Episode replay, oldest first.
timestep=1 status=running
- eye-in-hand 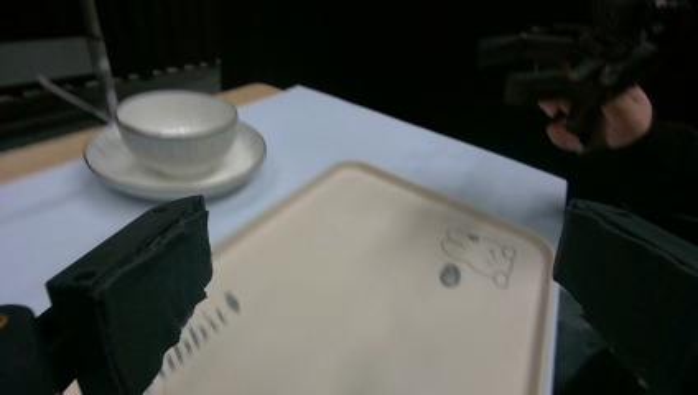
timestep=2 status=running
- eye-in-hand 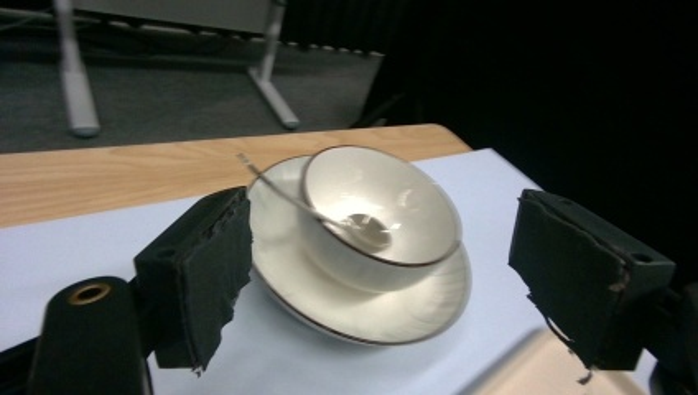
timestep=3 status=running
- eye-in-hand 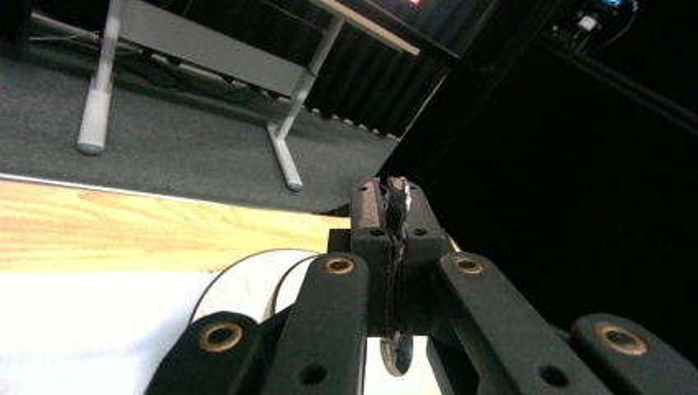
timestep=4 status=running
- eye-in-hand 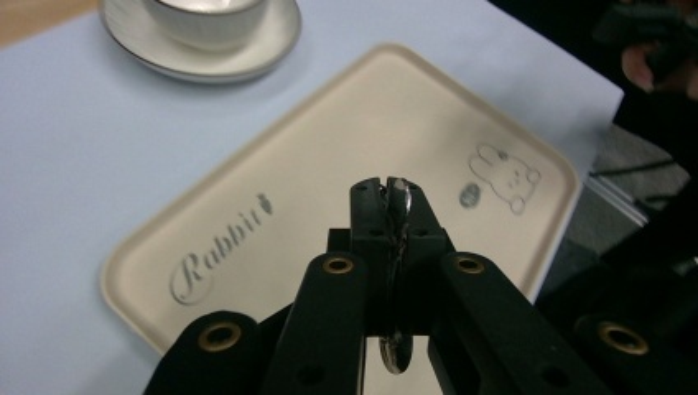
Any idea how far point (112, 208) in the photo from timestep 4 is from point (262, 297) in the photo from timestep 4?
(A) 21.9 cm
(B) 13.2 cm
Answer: (B) 13.2 cm
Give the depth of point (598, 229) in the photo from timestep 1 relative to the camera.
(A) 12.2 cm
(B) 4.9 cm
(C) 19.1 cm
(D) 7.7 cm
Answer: (D) 7.7 cm
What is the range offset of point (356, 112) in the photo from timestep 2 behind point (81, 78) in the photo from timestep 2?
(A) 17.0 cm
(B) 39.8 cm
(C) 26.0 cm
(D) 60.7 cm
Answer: (D) 60.7 cm
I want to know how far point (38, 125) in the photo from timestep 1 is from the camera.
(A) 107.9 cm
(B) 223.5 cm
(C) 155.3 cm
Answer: (C) 155.3 cm
